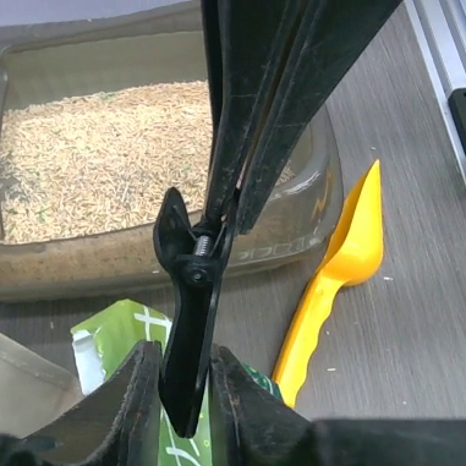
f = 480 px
If the gripper were to line up with the yellow scoop, would it shift left or right? Tell me briefly. Right!
Does the extended centerline of the gripper come within 1.6 centimeters of the black clip near x=195, y=252? no
teleop check: sideways distance from claw to the litter box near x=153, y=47? Tell me briefly. I'd say 3.4 centimeters left.
